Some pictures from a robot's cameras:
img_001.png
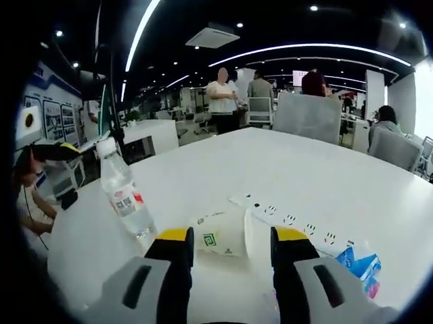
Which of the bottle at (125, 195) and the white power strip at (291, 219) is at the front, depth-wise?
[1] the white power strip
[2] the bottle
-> 2
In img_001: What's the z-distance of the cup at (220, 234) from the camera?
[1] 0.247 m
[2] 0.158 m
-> 2
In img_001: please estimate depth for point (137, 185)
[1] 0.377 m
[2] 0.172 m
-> 1
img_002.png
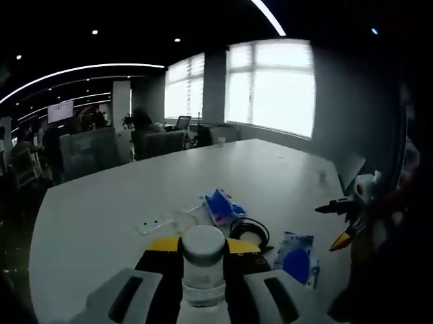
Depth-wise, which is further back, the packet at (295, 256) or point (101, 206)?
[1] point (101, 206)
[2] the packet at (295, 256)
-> 1
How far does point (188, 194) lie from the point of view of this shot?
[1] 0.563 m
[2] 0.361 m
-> 1
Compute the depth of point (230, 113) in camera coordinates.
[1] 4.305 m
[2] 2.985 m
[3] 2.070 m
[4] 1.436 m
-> 2
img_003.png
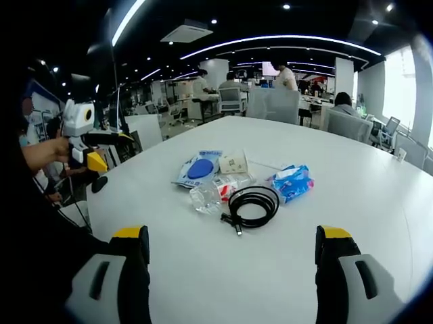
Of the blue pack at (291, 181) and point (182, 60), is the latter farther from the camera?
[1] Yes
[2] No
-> 1
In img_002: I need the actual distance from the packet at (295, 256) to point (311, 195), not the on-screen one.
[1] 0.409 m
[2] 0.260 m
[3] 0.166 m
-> 1
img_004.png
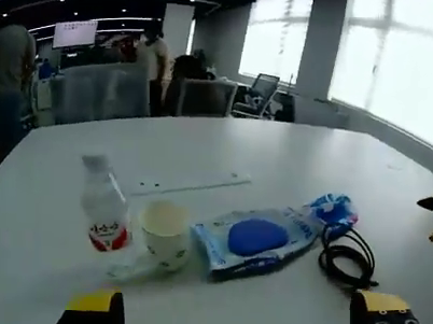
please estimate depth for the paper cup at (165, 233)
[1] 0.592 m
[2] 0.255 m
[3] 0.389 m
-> 2
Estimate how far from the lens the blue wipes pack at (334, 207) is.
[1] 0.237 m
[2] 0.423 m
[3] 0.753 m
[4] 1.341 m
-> 2
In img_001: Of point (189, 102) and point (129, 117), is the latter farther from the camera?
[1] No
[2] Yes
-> 1
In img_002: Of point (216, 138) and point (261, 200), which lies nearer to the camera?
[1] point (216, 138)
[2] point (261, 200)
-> 2
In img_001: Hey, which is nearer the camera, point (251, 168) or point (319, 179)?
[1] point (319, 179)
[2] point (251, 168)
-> 1
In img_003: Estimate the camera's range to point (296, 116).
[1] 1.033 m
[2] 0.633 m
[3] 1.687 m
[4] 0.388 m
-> 1
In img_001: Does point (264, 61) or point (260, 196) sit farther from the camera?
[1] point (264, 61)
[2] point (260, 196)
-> 1
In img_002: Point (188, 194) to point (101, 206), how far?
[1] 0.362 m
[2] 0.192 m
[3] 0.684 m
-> 1
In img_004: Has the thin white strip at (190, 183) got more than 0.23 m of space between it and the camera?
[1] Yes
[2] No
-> 1
